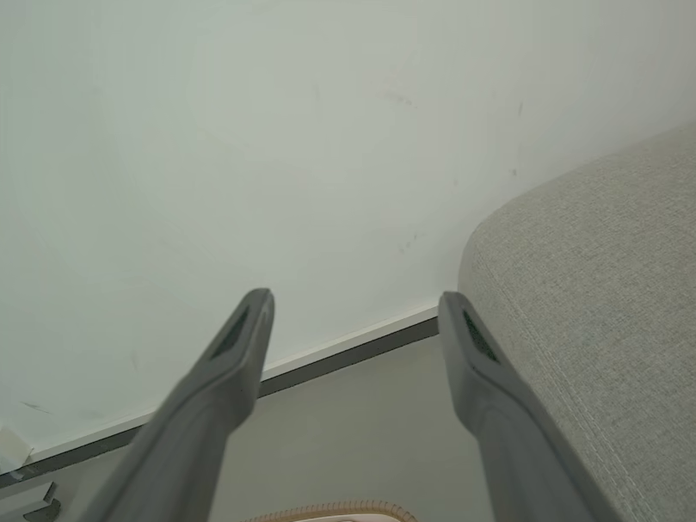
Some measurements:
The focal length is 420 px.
Quick one: the spot at <70, 389> or the basket at <329, 512>, which is farther out from the camera? Answer in a sentence. The farther one is the spot at <70, 389>.
For the spot at <101, 454> and the spot at <416, 94>, how much farther from the camera is the first, in mm? Roughly is fine. Tell me briefly. 333 mm farther.
Guess how far the spot at <294, 234> is from the lens. I need it in mm. Roughly is fine. Answer in a sentence. I'd estimate 693 mm.
Which one is closer to the lens, the spot at <253, 15> or the spot at <11, 445>, in this image? Answer in a sentence. It looks like the spot at <253, 15> is nearer.
What distance is there between the spot at <359, 456> and the basket at <329, 512>, in mm? Roughly is fine. Answer in a sentence. That's roughly 217 mm.
Q: distance between the spot at <11, 445> and the spot at <70, 389>, in mm? Roughly is fine. Tell me briefly. About 223 mm.
